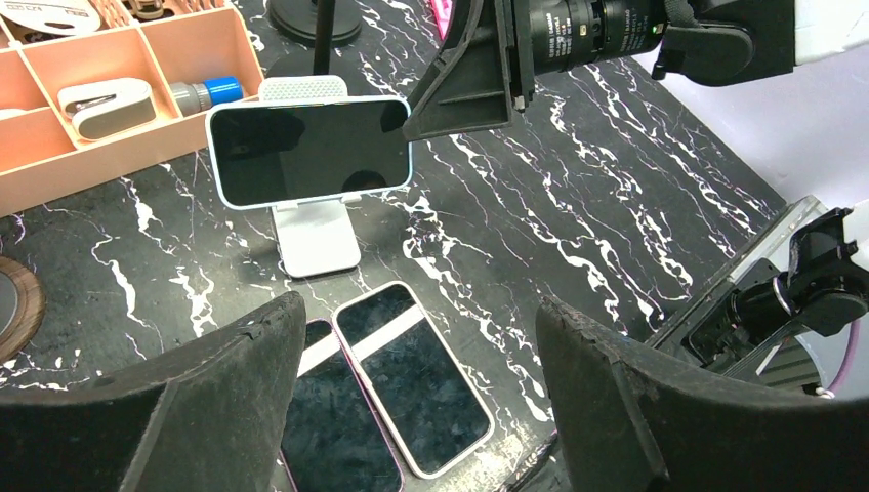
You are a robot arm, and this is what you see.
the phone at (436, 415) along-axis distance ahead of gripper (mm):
40
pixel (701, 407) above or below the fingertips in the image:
below
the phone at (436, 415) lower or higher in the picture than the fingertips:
lower
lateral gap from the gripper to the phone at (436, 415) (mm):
right 10
